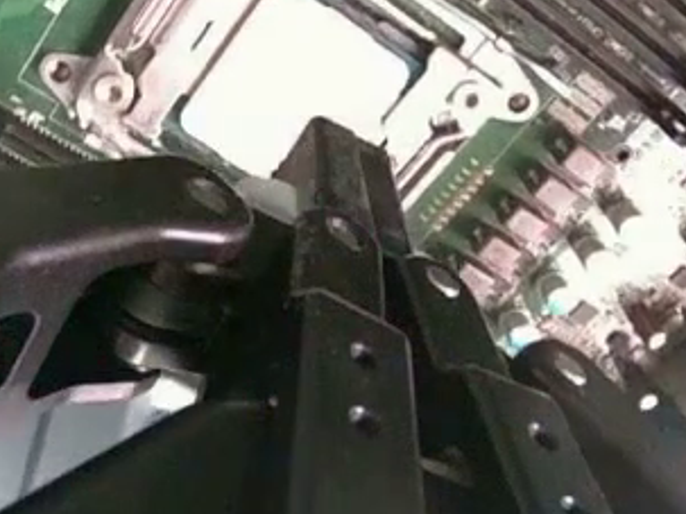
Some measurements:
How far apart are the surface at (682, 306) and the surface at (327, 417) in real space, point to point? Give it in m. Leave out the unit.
0.206
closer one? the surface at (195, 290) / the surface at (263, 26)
surface at (195, 290)
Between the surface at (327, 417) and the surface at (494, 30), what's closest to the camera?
surface at (327, 417)
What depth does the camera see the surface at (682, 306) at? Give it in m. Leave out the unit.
0.262
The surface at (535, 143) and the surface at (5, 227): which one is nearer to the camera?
surface at (5, 227)
